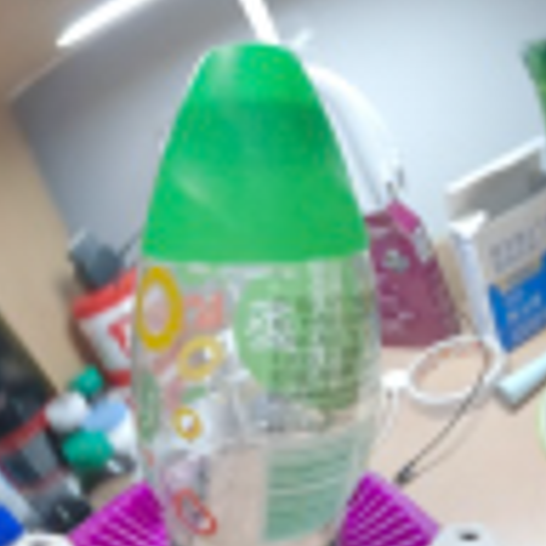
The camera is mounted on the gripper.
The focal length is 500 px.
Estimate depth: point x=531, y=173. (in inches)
It's roughly 15.9in from the lens.
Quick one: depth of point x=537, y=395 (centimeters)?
Point x=537, y=395 sits about 35.5cm away.
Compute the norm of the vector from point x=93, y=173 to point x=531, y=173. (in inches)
Around 23.0in.
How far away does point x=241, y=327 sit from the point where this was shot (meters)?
It's about 0.083m away.
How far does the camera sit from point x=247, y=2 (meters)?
Maybe 0.373m.
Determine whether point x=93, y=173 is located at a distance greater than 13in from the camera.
yes
